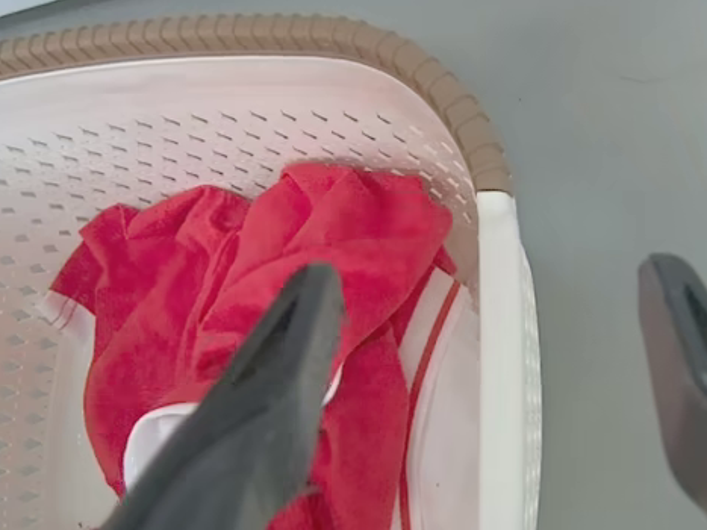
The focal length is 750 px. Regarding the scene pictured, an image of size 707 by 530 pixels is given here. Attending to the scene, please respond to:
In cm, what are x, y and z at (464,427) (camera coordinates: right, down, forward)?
(4.6, 6.6, 31.6)

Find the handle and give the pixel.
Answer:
(495,399)

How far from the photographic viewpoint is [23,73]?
310mm

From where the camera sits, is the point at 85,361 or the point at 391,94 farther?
the point at 85,361

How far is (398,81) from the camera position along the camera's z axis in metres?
0.241

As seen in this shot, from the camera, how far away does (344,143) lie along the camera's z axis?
0.309 metres

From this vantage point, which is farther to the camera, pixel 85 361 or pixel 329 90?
pixel 85 361

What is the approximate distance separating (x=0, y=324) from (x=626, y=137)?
12.51 inches

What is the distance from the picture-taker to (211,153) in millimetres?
350

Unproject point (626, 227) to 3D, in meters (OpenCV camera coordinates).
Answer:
(0.123, -0.016, 0.326)

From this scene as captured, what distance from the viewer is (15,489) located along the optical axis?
405mm

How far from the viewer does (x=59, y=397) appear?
16.68 inches

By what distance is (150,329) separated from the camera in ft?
1.238

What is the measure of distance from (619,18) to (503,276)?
0.701 ft

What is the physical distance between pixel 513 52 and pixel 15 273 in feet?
0.895

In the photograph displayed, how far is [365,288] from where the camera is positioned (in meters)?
0.287

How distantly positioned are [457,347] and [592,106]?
0.434 ft
